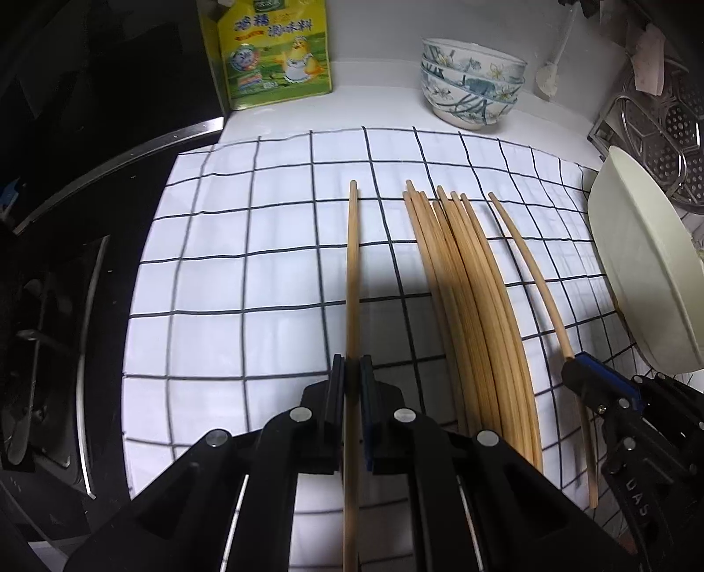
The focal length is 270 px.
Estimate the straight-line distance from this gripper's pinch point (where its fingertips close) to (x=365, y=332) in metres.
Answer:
0.025

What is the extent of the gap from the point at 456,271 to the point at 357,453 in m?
0.125

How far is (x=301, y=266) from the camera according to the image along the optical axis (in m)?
0.164

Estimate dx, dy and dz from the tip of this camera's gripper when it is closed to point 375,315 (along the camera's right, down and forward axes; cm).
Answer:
(1.4, -2.3, 2.4)

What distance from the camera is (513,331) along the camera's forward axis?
149mm

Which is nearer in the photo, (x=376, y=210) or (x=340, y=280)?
(x=340, y=280)

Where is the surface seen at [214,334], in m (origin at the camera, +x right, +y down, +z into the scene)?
(-0.079, 0.023, 0.141)

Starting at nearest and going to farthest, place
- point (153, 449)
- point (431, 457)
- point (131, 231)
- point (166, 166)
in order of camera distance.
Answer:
point (431, 457), point (153, 449), point (131, 231), point (166, 166)

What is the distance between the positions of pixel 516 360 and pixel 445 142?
195 millimetres

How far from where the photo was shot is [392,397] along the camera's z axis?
0.294 feet

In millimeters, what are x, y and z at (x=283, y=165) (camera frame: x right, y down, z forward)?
(-55, -104, 193)

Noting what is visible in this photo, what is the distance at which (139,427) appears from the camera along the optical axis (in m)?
0.108

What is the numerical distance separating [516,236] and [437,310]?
3.44 inches

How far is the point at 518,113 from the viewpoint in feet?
0.999

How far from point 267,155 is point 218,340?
0.504 ft

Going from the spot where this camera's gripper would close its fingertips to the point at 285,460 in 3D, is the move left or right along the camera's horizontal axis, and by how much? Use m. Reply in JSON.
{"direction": "left", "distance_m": 0.017}

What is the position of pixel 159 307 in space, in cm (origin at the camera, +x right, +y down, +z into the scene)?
(-12.1, 0.8, 13.9)

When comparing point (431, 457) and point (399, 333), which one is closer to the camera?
point (431, 457)

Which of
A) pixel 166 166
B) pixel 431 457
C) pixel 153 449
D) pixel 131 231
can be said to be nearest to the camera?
pixel 431 457

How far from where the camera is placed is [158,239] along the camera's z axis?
0.517ft

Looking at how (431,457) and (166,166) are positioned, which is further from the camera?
(166,166)

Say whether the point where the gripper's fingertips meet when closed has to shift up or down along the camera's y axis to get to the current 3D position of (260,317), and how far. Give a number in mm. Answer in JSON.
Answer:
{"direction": "up", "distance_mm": 22}

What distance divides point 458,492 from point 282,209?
0.607 feet

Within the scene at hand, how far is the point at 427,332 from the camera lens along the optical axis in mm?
151

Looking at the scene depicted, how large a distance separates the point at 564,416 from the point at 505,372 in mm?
68

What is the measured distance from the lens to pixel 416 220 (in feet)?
0.595

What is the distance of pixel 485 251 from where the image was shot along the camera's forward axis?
17.4 cm
